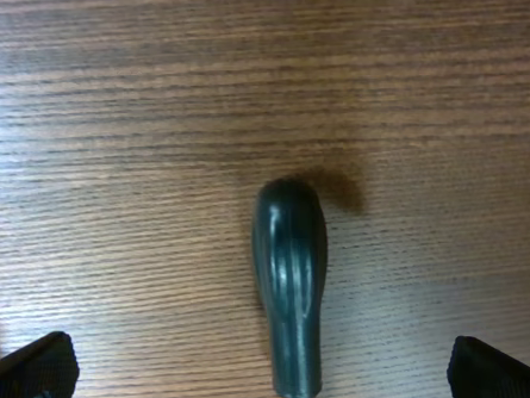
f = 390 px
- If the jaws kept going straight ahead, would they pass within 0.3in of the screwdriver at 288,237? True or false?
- false
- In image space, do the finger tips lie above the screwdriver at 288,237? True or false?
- false
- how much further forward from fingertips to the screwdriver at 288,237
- 1.1in
